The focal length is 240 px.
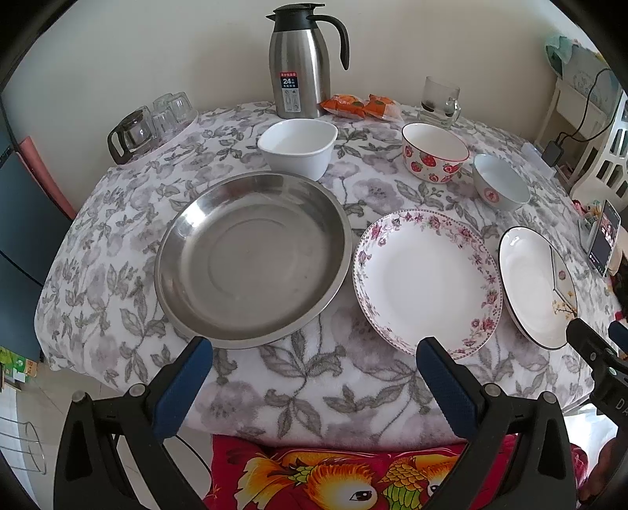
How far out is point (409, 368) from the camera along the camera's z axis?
20.8 centimetres

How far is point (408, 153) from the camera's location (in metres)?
0.307

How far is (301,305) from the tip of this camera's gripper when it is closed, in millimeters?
118

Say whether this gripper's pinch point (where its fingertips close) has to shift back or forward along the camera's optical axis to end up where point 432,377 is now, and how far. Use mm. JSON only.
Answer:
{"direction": "back", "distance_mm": 44}

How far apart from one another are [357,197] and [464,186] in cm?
19.5

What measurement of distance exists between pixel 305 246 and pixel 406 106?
1.657 ft

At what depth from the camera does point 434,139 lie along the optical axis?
33.1 centimetres

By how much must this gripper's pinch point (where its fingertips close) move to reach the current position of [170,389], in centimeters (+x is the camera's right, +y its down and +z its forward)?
(-5.0, 0.7, -6.4)

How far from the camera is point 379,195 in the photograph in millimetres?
318

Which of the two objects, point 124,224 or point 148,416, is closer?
point 148,416

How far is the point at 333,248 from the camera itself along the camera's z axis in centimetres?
26.7

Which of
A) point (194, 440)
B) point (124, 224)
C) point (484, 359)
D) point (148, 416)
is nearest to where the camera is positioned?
point (148, 416)

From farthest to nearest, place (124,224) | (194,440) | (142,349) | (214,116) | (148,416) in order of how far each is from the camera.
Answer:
(214,116)
(124,224)
(142,349)
(194,440)
(148,416)

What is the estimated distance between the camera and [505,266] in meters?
0.238

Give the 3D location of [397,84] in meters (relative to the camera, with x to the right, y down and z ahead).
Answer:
(0.219, -0.485, 0.461)

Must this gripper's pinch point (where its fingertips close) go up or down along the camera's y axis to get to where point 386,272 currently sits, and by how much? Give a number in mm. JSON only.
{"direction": "up", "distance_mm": 31}

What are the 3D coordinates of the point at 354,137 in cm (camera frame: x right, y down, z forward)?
(7.7, -24.6, 39.5)

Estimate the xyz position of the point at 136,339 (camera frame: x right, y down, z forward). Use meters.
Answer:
(-0.223, 0.087, 0.234)

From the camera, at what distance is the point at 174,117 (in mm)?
442

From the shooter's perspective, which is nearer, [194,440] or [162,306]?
[194,440]

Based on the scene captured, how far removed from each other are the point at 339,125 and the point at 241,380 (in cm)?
47.0

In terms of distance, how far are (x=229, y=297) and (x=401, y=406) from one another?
213 millimetres

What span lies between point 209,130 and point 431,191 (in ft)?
1.628

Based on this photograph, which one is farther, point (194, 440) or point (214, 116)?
point (214, 116)

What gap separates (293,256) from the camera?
27.8cm

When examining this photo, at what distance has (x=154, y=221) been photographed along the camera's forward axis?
326 millimetres

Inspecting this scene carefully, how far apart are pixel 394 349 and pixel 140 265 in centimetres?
34.9
